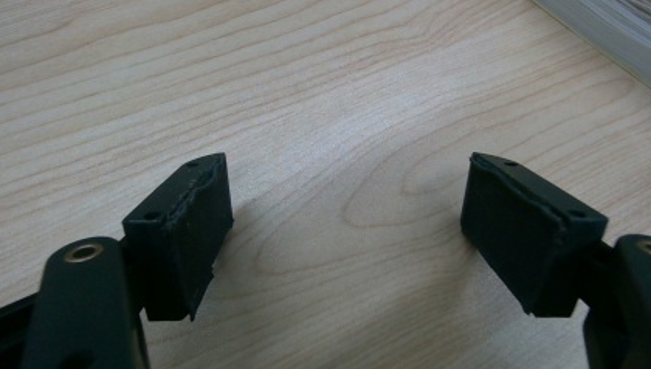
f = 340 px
From the camera, how far is the book at (609, 25)? (Unit: centimeters) A rough figure will do.
13 cm.
Give the depth of the point at (520, 59) relative to the camera. (Unit: centimeters) A rough figure will do.
13 cm.
Tell me how far into the scene the point at (165, 352) sits, measured from the camera. (Unit: centimeters) A rough figure will do.
9 cm.
